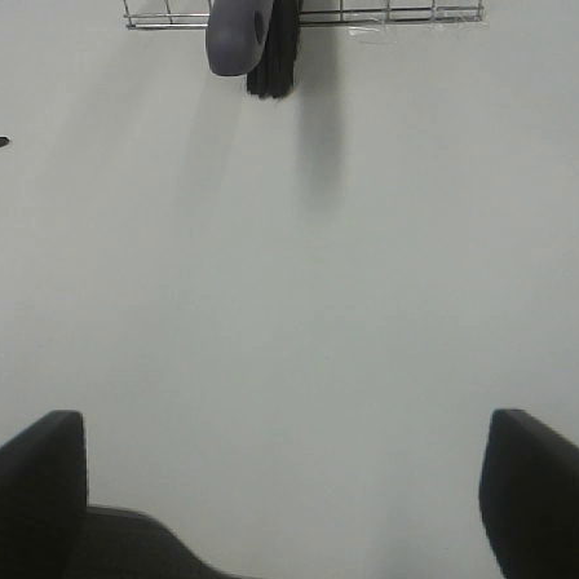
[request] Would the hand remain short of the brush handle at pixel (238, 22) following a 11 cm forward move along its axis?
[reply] Yes.
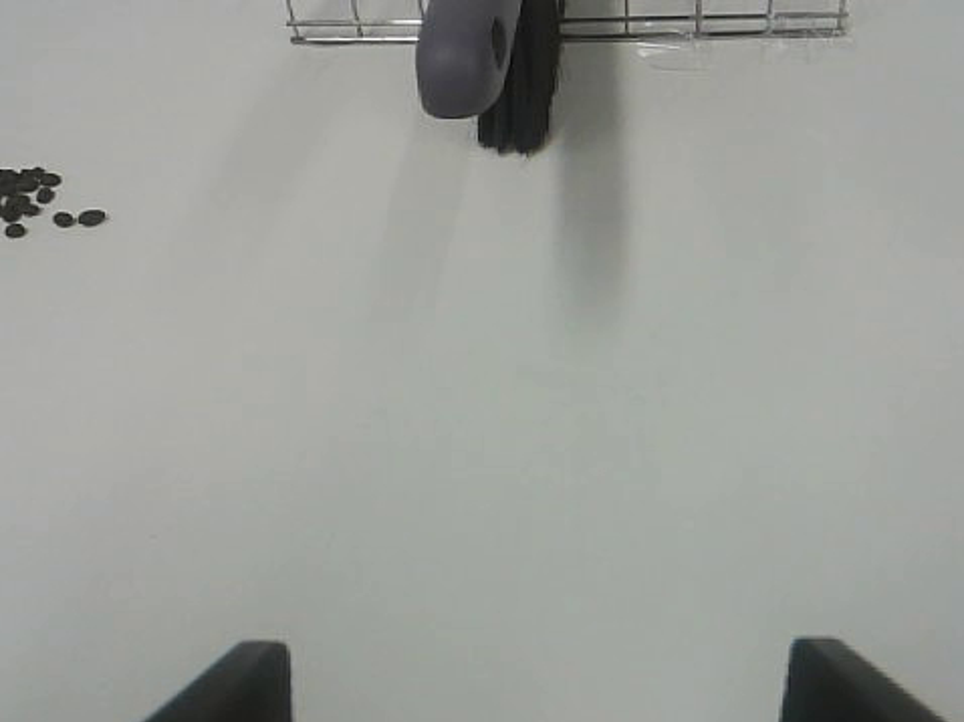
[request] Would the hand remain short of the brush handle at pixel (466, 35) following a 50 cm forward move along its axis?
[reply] No.
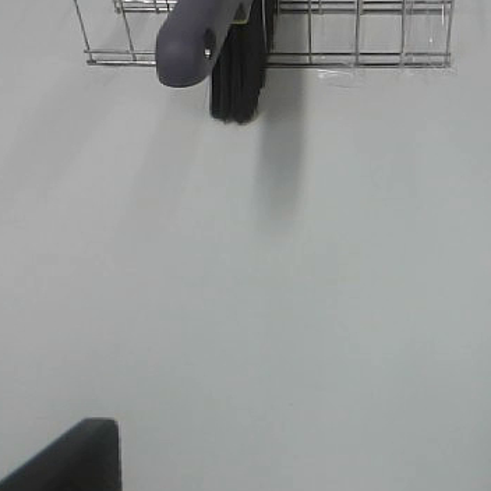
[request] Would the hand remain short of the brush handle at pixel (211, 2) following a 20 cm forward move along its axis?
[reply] Yes.
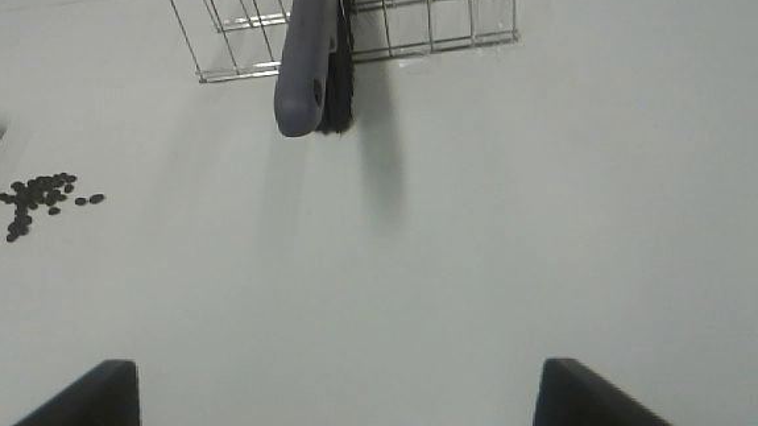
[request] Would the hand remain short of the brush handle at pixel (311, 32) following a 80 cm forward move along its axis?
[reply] No.
